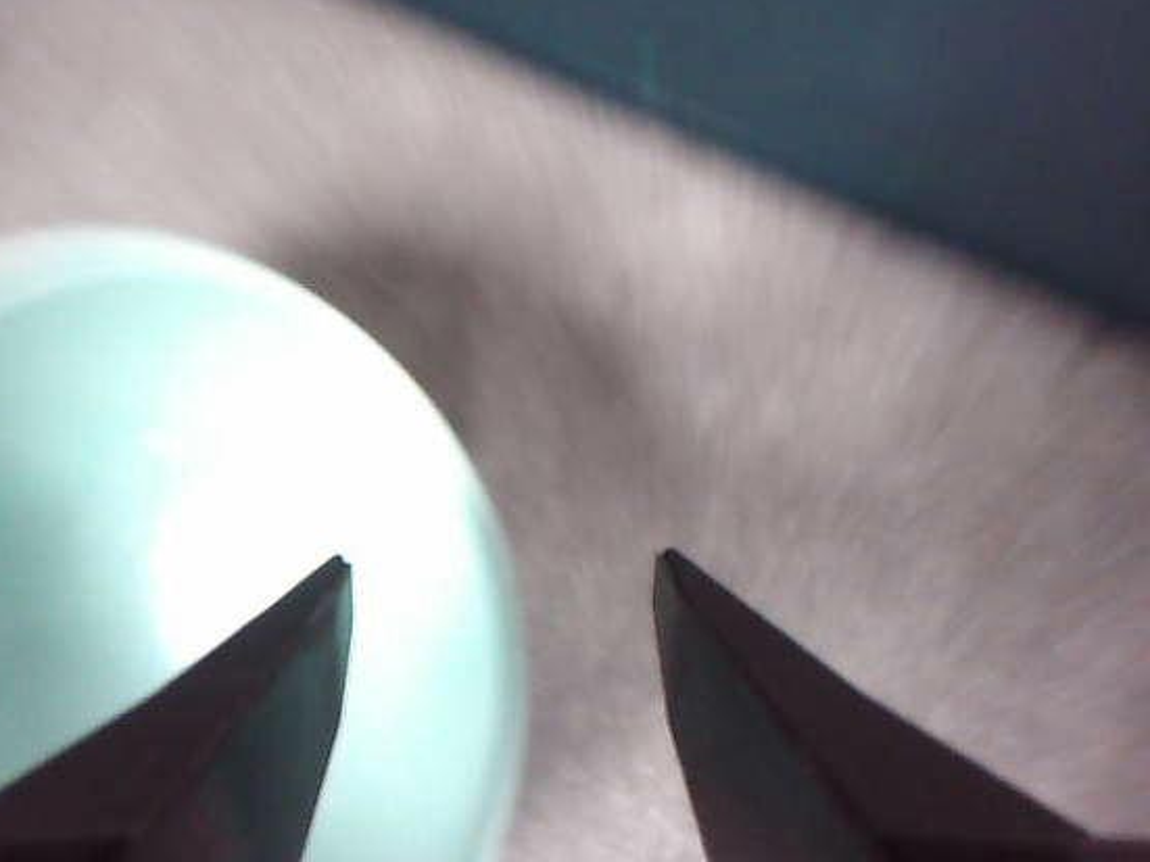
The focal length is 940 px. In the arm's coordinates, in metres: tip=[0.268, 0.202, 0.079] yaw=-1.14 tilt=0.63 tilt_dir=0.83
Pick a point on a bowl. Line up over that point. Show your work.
Bowl: at (67, 529)
Going straight down, the gripper lands at: (581, 576)
Offset right in the image ≈ -0.092 m
Offset up in the image ≈ 0.008 m
Image right, in the arm's axes = (cos(yaw), sin(yaw)) = (cos(-1.14), sin(-1.14)) = (0.418, -0.909)
Image up, in the arm's axes = (-sin(yaw), cos(yaw)) = (0.909, 0.418)
Move = offset right × image right + offset up × image up = -0.092 × (0.418, -0.909) + 0.008 × (0.909, 0.418) = (-0.031, 0.087) m
Target = tip + move = (0.268, 0.202) + (-0.031, 0.087) = (0.237, 0.289) m
Length of the move = √((-0.031)² + 0.087²) = 0.092 m
Lined up before the move (within 0.02 m)? 0.092 ≥ 0.02, so no
